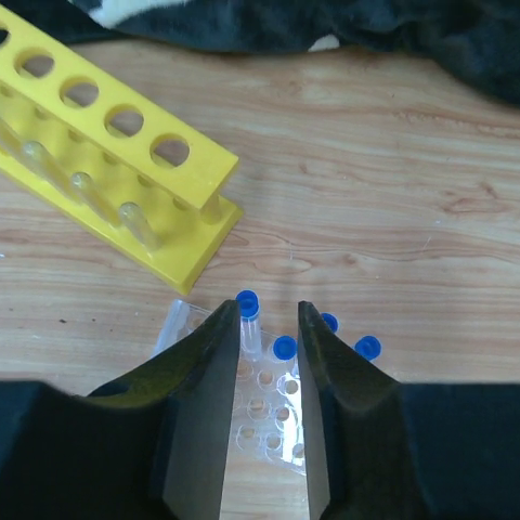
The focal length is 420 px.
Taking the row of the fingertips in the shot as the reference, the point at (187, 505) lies below it.
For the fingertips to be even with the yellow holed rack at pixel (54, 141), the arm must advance 18.5 cm.
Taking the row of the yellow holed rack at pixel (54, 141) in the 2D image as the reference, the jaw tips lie below it.
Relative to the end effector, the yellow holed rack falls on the left.
